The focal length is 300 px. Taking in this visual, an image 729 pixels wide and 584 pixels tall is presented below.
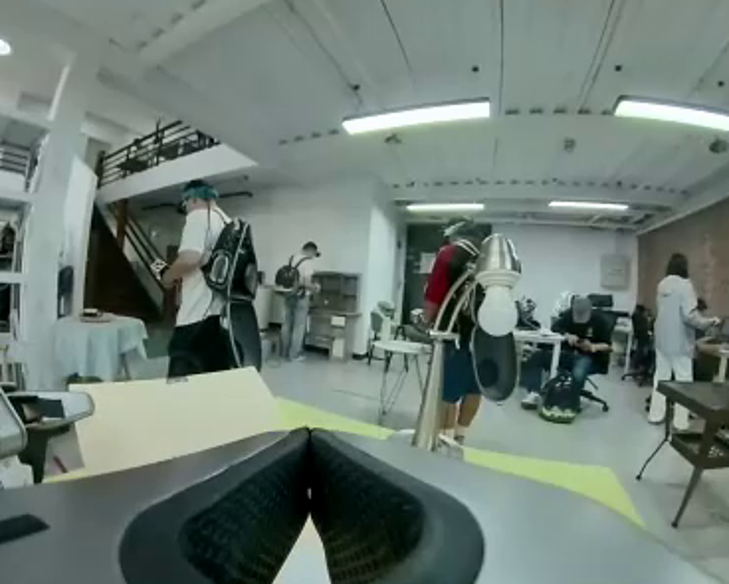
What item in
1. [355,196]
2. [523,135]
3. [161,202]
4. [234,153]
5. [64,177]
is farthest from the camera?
[161,202]

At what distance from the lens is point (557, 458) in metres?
1.874

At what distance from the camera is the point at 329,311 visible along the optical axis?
4.322 metres

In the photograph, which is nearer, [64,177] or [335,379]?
[64,177]

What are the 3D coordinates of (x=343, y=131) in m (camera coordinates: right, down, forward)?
(-0.197, -1.837, 3.178)

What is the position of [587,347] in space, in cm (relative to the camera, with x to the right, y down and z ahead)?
(217.8, 53.4, 263.5)

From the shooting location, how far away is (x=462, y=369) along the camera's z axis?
1.761 meters

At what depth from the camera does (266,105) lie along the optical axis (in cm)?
261.8

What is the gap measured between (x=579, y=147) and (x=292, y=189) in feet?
13.392

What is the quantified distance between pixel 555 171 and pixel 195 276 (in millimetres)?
4497

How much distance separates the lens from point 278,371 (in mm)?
3339

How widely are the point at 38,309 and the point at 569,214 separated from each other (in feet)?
22.304

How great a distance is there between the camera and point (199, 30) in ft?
4.504

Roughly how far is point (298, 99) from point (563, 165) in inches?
133.54

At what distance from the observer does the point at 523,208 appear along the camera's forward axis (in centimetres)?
468.2

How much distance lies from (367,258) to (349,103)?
2.158 metres

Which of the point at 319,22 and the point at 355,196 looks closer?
the point at 319,22

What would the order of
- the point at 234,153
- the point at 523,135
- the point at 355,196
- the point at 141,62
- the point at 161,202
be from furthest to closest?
the point at 161,202 > the point at 355,196 > the point at 234,153 > the point at 523,135 > the point at 141,62

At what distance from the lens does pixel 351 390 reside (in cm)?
299.8

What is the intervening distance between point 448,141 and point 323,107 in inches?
59.29

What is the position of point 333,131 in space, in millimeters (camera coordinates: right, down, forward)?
(-311, -1843, 3174)

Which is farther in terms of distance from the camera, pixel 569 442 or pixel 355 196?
pixel 355 196

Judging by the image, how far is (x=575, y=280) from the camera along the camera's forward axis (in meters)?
4.788
